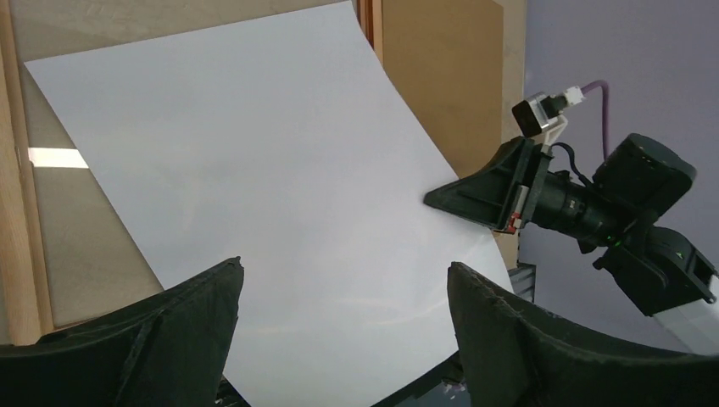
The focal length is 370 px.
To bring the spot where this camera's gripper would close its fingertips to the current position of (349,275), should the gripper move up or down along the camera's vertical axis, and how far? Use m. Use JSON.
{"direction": "down", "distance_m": 0.048}

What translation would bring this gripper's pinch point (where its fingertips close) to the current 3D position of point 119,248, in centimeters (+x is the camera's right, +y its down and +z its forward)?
(-17.6, 0.7, 12.2)

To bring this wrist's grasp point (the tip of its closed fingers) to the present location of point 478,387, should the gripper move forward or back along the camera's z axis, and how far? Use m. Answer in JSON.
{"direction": "back", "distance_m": 0.040}

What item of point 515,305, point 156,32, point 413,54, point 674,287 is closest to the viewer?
point 515,305

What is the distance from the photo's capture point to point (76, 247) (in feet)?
0.828

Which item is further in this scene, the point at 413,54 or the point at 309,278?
the point at 413,54

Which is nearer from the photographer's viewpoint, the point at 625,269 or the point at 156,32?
the point at 156,32

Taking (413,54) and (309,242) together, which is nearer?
(309,242)

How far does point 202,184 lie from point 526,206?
30.2 centimetres

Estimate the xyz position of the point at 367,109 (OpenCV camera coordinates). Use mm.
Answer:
(3, -114, 427)

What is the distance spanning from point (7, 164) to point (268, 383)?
0.853 ft

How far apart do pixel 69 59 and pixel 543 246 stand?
81.9 centimetres

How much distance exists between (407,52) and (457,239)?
253mm

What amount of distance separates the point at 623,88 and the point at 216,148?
2.330 feet

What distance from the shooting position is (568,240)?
0.746 metres

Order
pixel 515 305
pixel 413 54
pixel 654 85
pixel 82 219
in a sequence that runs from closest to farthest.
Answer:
pixel 515 305, pixel 82 219, pixel 413 54, pixel 654 85

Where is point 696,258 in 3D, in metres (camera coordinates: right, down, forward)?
(0.332, 0.051, 0.360)

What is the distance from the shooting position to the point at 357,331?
1.219ft

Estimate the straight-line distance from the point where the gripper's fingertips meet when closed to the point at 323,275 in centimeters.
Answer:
23.7

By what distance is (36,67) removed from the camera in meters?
0.233

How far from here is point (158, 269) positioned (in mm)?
289

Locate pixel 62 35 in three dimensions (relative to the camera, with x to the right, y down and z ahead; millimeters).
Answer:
(-202, -114, 240)

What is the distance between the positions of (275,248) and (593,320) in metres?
0.679

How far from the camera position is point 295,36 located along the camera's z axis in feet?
1.179

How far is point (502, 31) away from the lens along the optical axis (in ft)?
2.099

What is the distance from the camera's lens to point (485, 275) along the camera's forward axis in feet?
1.307

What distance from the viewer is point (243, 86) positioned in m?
0.327
